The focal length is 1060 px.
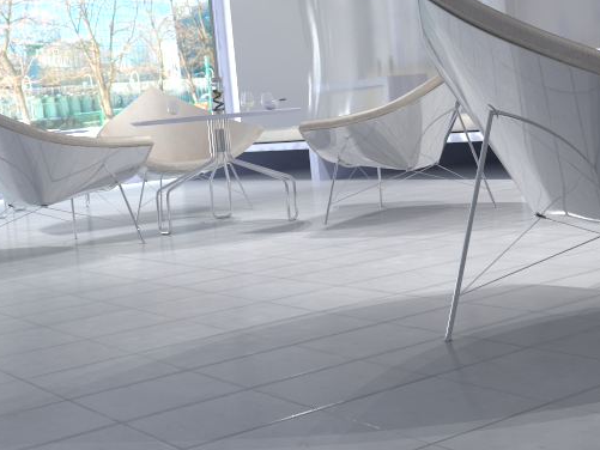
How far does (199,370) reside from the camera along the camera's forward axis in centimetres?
219

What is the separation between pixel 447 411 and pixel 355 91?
646 centimetres

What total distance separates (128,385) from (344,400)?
0.49m

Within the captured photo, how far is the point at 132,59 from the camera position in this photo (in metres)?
12.0

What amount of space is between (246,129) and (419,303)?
359 centimetres

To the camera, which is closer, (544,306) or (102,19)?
(544,306)

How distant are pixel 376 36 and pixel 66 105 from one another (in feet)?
15.3

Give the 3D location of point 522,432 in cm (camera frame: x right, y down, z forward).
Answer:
(33, 30, 156)

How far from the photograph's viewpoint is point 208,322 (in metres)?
2.70

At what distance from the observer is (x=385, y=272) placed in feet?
10.5

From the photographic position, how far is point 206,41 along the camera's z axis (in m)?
12.5

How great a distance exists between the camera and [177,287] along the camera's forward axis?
3335 millimetres

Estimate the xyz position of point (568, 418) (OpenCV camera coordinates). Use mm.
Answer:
(405, 292, 1606)

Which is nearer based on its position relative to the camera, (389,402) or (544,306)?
(389,402)

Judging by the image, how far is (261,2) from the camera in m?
10.8

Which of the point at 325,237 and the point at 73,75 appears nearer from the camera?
the point at 325,237

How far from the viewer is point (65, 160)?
447 centimetres

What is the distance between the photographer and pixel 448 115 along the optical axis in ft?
15.6

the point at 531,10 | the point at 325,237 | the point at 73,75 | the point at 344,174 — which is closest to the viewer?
the point at 325,237

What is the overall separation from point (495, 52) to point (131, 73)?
10.3 metres

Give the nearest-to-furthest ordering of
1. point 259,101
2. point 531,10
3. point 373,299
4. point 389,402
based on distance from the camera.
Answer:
point 389,402 < point 373,299 < point 531,10 < point 259,101

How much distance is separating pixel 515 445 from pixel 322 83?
6513 millimetres

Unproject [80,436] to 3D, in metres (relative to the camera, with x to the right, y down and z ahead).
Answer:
(-0.36, 0.34, 1.81)
